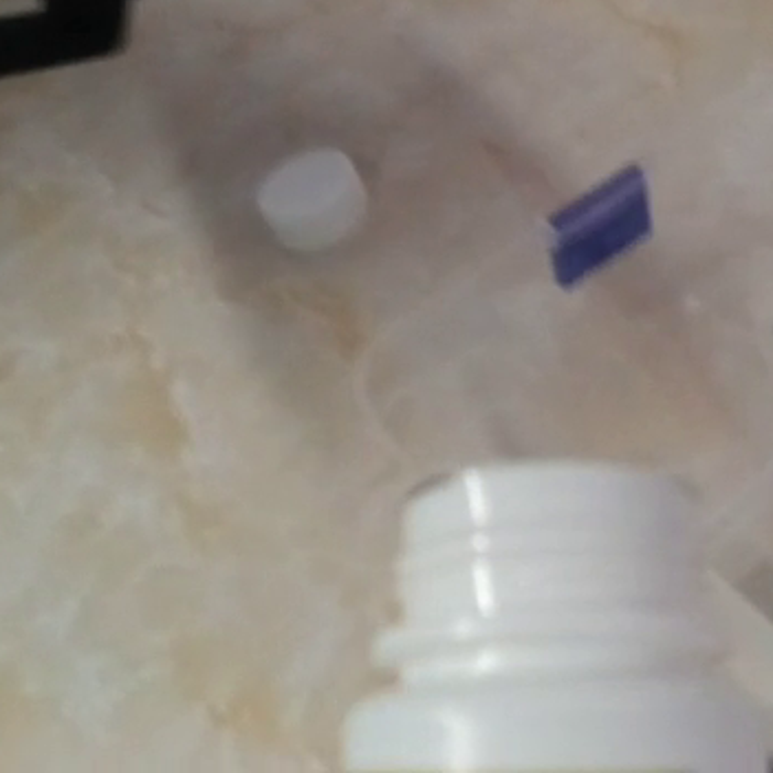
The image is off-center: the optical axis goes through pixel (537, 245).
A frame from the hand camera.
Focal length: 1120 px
Operator: Estimate the camera-relative 3D coordinates of the small white bottle. Units: cm. Axes: x forward, y left, z up.
Robot: (7.5, -0.1, -2.7)
